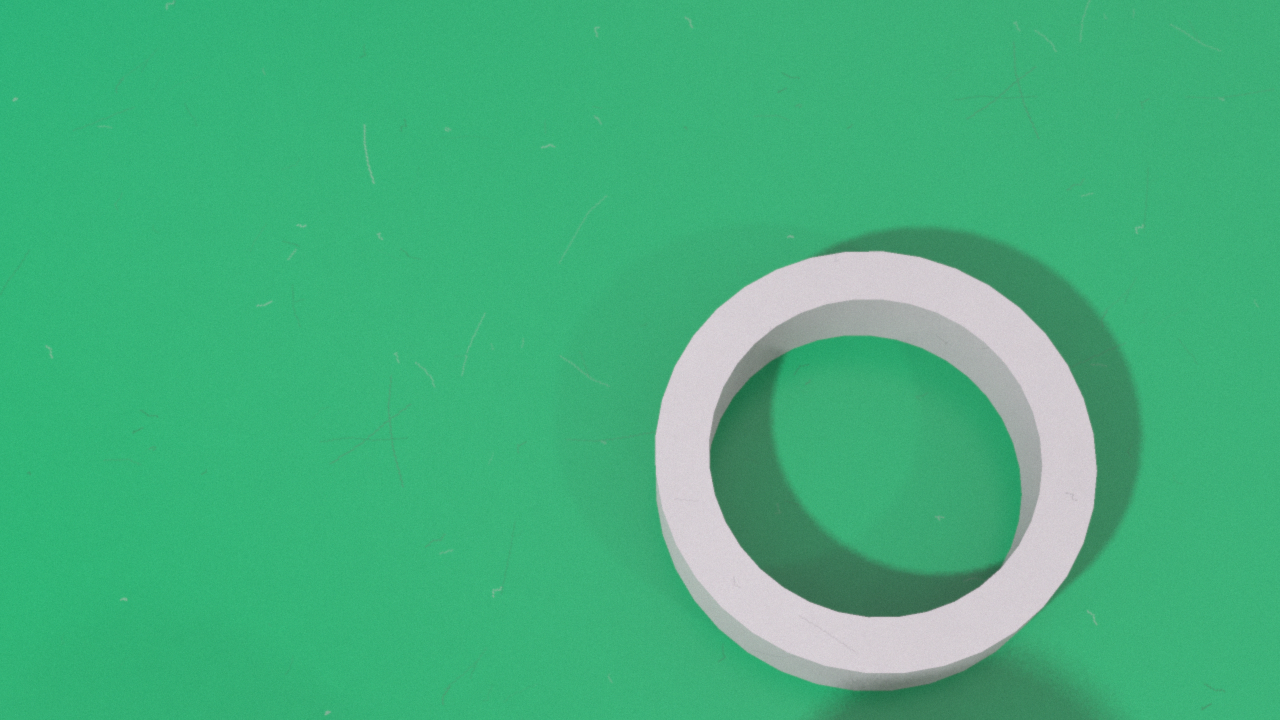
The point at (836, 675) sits 0.383 m from the camera.
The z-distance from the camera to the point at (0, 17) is 0.462 m.
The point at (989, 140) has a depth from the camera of 0.445 m.
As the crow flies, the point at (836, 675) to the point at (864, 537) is 0.040 m.
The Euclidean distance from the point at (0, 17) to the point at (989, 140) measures 0.266 m.
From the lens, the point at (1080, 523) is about 0.385 m away.
